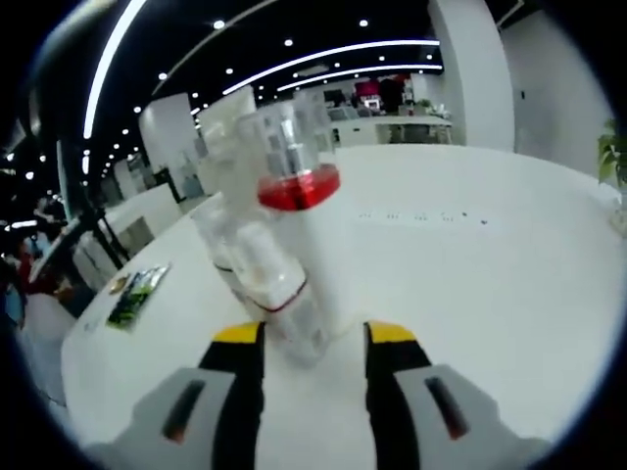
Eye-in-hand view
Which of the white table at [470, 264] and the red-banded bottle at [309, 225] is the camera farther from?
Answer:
The white table is further away.
